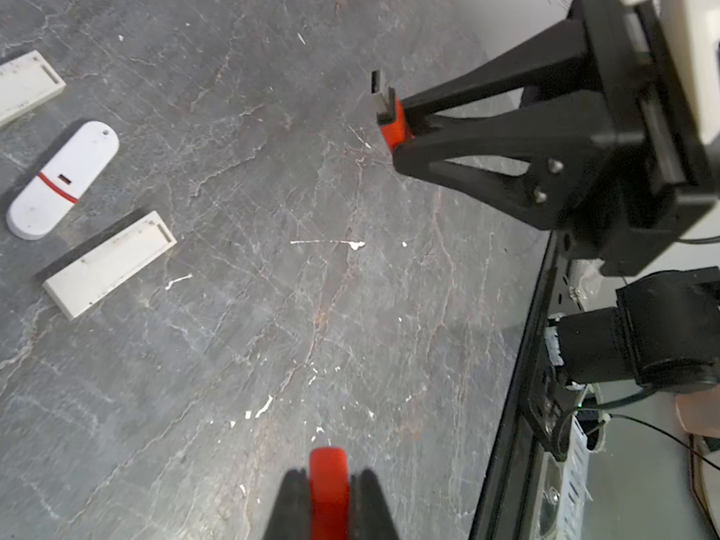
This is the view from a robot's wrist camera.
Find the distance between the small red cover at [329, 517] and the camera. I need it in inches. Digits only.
3.6

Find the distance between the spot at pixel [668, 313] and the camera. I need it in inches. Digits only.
16.1

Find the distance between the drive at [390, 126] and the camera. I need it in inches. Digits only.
7.6

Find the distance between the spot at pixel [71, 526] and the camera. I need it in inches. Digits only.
6.8

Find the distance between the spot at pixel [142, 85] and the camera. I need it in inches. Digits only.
9.1

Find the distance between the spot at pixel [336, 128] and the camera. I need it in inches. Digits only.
13.4

